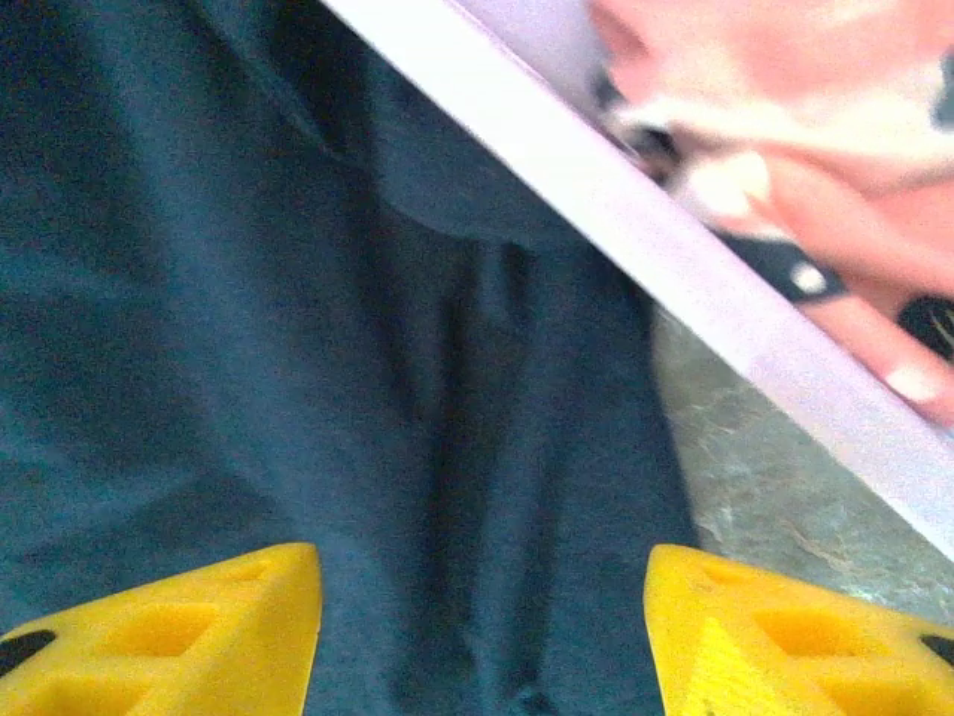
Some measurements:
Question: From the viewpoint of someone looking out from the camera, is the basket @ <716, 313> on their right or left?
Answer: right

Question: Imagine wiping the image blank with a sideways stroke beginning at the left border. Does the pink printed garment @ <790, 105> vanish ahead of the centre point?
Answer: no

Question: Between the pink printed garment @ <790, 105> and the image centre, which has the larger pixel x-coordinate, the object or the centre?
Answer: the object

